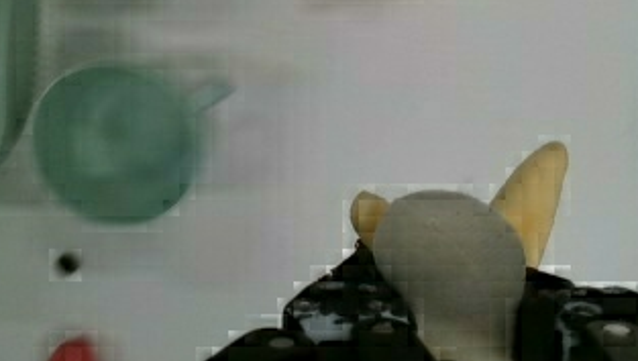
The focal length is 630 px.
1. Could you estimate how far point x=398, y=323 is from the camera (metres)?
0.118 m
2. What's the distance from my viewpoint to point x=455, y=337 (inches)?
5.6 in
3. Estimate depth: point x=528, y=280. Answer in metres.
0.149 m
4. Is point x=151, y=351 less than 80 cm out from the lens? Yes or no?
Yes
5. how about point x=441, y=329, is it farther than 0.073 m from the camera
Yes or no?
Yes
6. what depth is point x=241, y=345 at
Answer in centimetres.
10.7 cm
